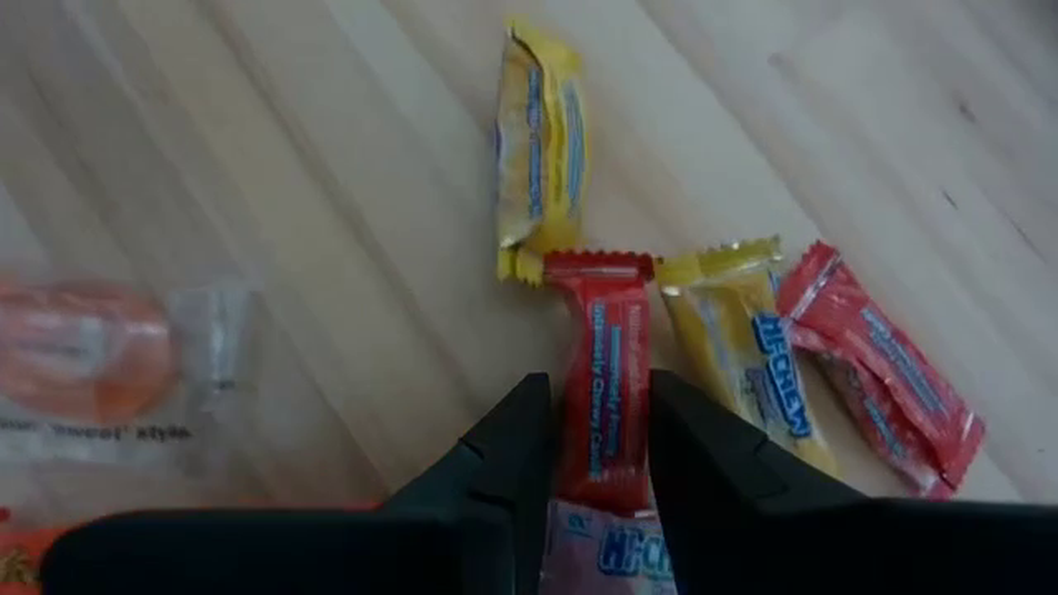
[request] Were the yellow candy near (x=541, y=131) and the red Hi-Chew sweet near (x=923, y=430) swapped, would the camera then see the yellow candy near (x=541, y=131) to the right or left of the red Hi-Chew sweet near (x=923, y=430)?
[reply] right
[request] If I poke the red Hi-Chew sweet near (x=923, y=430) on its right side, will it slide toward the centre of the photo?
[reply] yes
